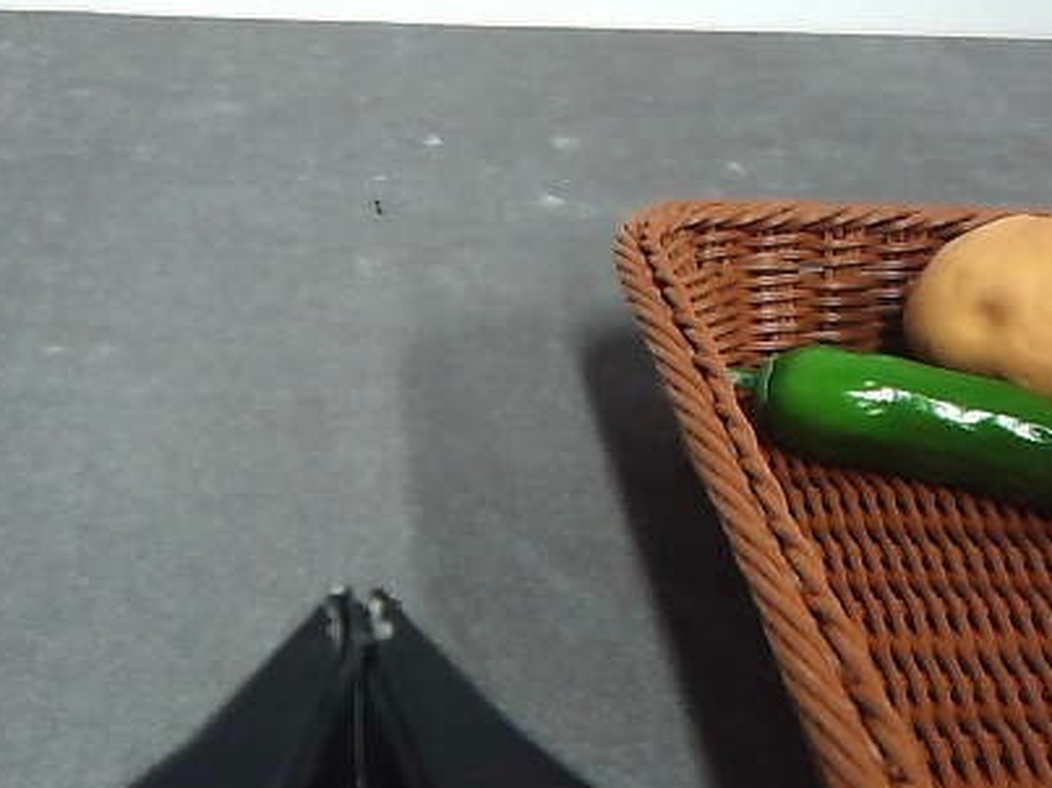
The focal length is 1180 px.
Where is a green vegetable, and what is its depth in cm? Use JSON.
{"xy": [881, 413], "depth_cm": 32.5}
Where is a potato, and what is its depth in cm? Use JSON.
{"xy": [1045, 303], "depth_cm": 31.8}
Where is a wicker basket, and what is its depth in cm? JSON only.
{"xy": [974, 648], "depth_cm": 28.2}
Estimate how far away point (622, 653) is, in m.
0.293
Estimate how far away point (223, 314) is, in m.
0.430
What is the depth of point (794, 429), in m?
0.335
